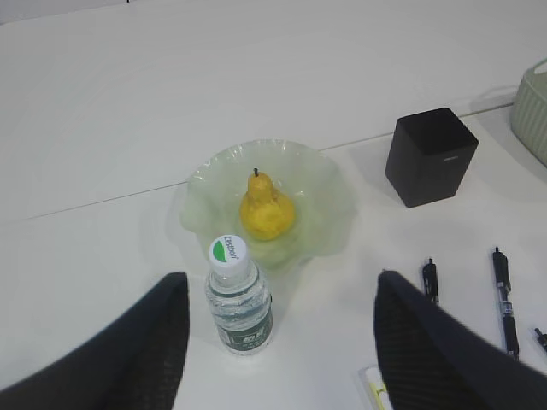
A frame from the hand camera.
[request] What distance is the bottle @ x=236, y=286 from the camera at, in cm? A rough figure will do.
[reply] The bottle @ x=236, y=286 sits about 35 centimetres away.
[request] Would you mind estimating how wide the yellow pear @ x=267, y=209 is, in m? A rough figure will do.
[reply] 0.07 metres, roughly.
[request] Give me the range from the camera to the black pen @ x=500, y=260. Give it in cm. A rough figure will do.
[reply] Looks like 51 centimetres.
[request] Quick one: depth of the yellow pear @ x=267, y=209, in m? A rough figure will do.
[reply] Close to 0.51 metres.
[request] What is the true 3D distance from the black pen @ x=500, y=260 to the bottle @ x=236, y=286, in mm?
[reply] Close to 344 millimetres.
